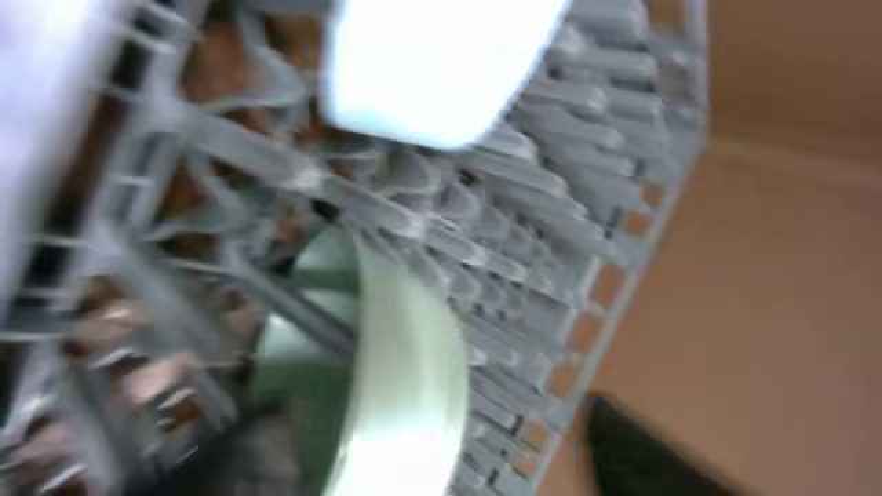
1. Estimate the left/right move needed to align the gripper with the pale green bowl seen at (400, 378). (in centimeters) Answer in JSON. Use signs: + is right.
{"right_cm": -1.2}
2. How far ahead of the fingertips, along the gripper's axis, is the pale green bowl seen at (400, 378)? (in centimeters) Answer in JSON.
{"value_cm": 3.8}
